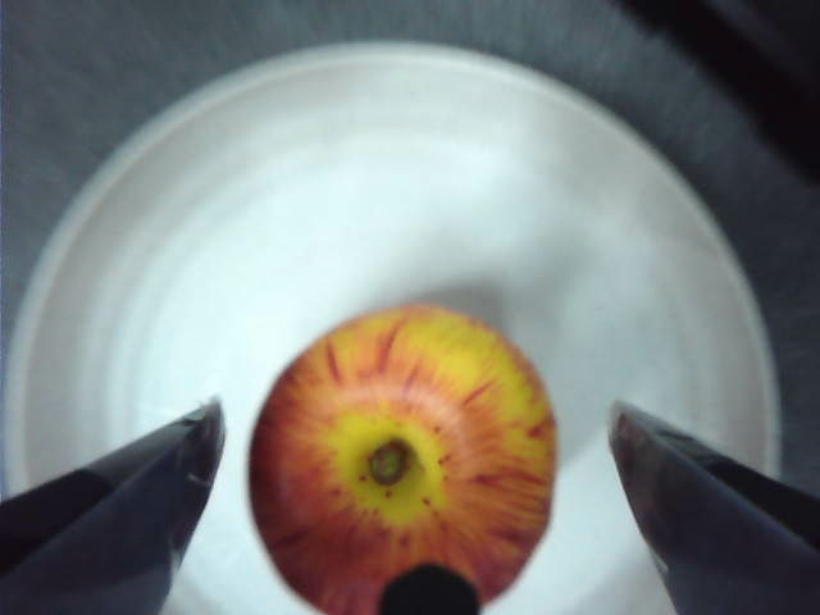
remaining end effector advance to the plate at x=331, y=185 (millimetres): 55
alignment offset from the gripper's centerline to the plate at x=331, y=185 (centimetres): 2.6 left, then 4.4 up
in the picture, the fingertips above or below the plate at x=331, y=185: below
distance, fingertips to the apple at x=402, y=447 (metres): 0.025
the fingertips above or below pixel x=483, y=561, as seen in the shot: above
